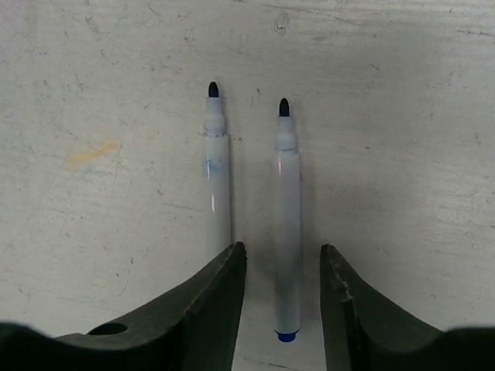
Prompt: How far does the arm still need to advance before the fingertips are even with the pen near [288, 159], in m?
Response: About 0.020m.

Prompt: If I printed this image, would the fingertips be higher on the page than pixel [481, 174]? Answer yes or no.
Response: No.

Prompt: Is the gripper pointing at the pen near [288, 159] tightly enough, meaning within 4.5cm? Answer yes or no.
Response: Yes

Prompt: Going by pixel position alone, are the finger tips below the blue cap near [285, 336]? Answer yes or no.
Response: No.

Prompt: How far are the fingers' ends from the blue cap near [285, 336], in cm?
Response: Roughly 3.6cm.

